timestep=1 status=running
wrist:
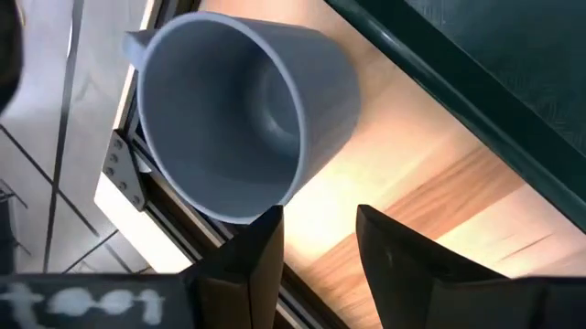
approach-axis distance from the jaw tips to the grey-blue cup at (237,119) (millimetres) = 95
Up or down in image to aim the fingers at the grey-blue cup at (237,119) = up
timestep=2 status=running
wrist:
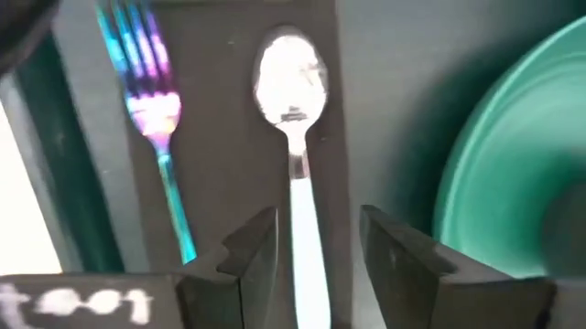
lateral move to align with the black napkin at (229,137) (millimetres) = left 48
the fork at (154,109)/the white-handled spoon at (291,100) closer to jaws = white-handled spoon
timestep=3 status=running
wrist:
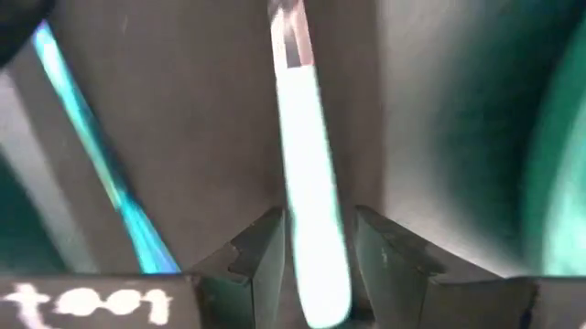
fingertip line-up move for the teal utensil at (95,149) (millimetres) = left 83, up 25
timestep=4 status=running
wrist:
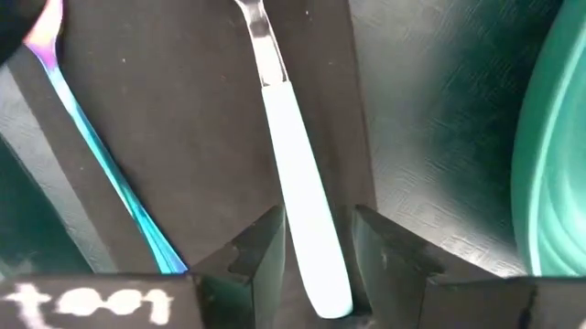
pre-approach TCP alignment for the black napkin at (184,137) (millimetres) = left 54, up 26
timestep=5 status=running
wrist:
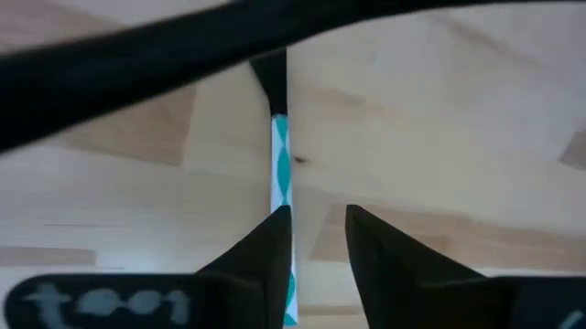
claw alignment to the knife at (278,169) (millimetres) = left 17, up 11
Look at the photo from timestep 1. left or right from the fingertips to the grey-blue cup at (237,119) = left
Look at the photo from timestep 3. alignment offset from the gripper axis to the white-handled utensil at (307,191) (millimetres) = left 6, up 8
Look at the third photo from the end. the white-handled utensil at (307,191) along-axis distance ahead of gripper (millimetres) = 8
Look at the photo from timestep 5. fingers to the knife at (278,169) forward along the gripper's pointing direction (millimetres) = 23
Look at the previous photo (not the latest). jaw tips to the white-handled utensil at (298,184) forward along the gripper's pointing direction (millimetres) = 13
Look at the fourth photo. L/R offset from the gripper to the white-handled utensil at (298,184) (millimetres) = left 9
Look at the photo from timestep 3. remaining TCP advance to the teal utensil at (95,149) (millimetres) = 6
